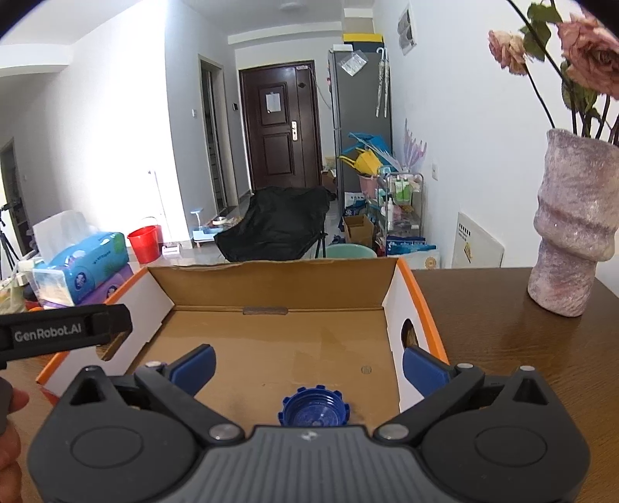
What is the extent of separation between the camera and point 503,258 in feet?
2.828

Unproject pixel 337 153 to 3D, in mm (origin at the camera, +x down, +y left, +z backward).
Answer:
(-1252, -261, -2667)

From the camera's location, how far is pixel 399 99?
6.483 feet

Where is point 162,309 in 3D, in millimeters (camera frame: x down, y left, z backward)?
(40, 199, -349)

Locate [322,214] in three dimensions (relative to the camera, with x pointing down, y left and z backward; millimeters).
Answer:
(-329, -59, -1446)

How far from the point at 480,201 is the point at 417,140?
3.154 ft

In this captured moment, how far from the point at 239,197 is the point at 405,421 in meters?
4.343

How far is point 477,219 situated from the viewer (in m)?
1.046

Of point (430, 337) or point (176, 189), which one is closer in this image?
point (430, 337)

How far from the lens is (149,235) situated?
2415 millimetres

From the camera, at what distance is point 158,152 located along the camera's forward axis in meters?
2.183

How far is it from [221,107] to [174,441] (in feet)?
13.664

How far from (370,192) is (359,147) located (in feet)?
1.410

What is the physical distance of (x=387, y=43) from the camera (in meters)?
1.951

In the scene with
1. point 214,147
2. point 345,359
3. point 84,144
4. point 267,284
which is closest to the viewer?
point 345,359

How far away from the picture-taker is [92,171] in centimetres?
224.3

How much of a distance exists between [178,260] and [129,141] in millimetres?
1301

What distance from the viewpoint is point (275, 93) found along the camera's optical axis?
3.743 meters

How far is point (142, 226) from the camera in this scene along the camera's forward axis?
253.8cm

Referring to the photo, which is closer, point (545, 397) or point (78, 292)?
point (545, 397)

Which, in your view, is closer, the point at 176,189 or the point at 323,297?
the point at 323,297

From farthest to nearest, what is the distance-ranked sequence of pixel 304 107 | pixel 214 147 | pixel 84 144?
pixel 304 107, pixel 214 147, pixel 84 144

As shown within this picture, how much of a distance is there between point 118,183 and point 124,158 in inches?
10.95
